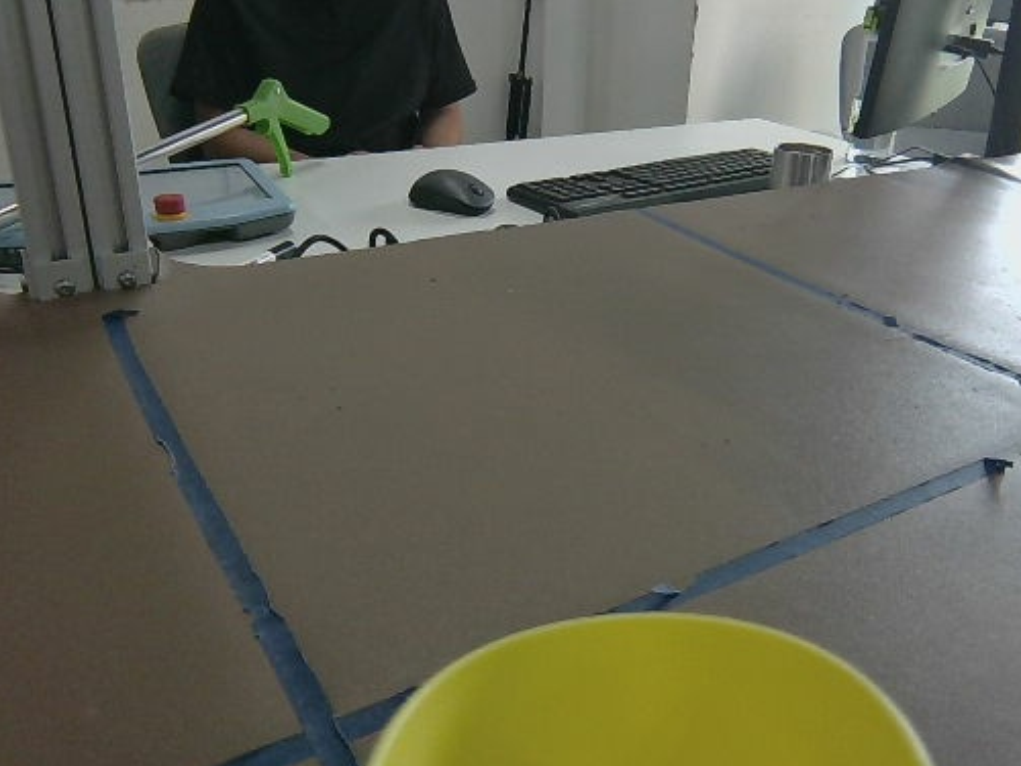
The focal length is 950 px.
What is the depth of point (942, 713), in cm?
28.4
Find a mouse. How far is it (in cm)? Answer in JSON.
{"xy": [454, 193], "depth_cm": 109.3}
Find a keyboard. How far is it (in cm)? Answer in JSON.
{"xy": [730, 172], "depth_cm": 126.6}
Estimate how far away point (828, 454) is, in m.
0.424
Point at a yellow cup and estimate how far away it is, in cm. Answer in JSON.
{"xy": [672, 730], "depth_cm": 15.2}
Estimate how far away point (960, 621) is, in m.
0.324
